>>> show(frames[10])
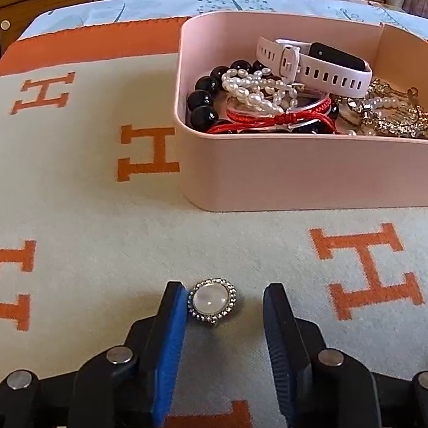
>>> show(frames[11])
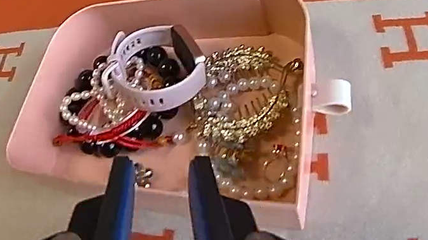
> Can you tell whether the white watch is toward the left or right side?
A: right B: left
B
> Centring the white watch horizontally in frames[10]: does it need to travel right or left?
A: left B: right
A
